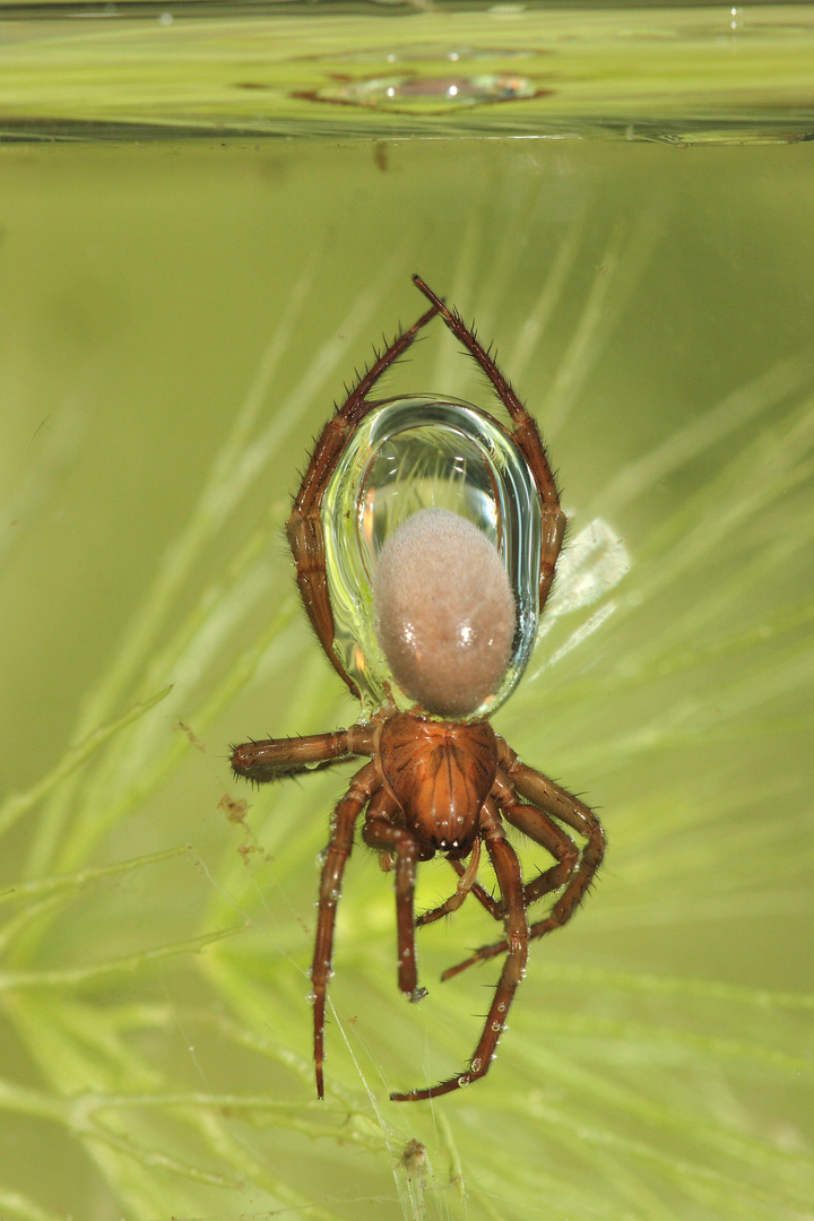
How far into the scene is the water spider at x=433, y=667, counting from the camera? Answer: About 0.039 m.
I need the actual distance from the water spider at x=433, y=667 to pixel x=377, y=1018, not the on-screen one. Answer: Straight line: 0.014 m.
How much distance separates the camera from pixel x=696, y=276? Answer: Close to 0.053 m.
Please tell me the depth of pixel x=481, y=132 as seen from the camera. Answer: Somewhere near 0.050 m.
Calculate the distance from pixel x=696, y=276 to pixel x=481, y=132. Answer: Roughly 0.010 m in a straight line.
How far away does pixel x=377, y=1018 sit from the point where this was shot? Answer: The camera is 0.046 m from pixel x=377, y=1018.
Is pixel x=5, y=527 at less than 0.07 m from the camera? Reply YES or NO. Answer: YES.
